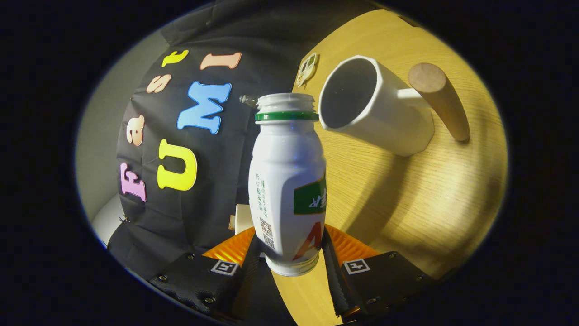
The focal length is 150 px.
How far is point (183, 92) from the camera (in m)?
0.60
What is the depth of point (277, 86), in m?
0.74
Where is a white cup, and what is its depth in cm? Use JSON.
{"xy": [374, 110], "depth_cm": 8.7}
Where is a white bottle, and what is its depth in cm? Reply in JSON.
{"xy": [288, 193], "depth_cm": 8.4}
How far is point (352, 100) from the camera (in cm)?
15.8
